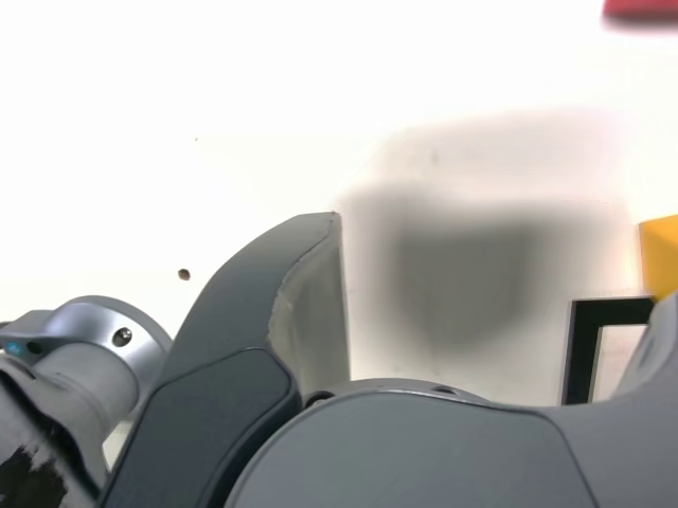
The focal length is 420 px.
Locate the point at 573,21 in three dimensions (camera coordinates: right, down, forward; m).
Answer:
(0.105, -0.103, 0.181)

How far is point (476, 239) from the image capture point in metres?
0.23

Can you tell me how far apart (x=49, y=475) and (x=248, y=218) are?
171 mm

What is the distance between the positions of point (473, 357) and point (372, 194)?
122 millimetres

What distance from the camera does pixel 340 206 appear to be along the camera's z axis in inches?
9.14

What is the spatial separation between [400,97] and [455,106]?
1.05 inches

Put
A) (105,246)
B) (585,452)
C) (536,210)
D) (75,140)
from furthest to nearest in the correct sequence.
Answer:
(105,246) → (75,140) → (536,210) → (585,452)

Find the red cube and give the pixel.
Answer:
[640, 10]

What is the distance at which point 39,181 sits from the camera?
0.26 meters

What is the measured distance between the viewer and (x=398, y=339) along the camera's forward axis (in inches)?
10.28

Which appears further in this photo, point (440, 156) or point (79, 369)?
point (79, 369)

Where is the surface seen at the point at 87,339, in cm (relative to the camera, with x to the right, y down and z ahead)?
(-16.5, 5.6, 27.2)

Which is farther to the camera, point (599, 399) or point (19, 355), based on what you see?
point (19, 355)

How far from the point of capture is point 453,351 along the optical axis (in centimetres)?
25.9

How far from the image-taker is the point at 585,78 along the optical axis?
189mm

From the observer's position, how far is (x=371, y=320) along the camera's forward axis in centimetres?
25.9

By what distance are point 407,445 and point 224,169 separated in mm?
206

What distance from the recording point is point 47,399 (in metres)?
0.23
